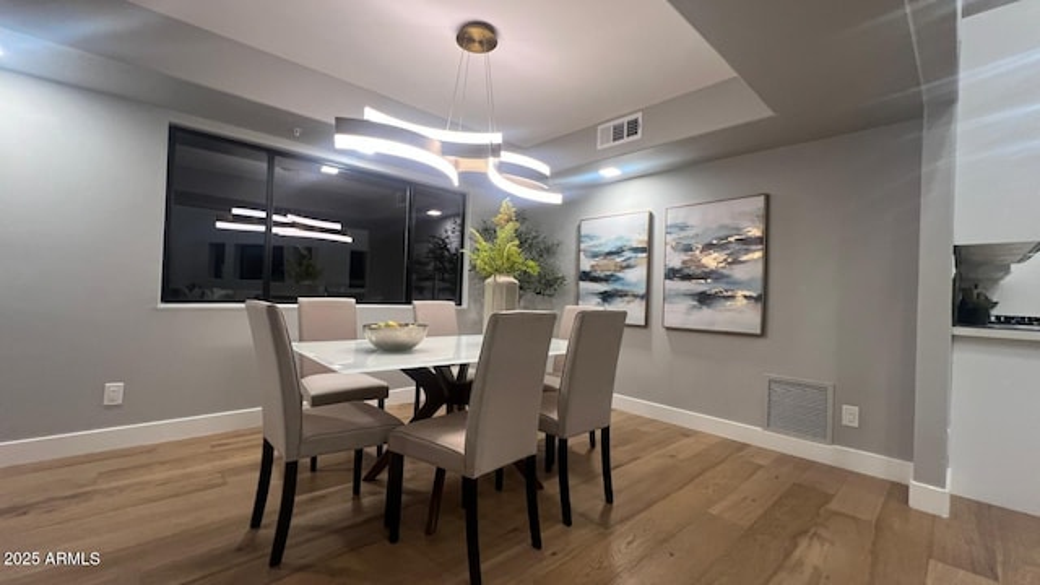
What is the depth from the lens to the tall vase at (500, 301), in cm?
265.4
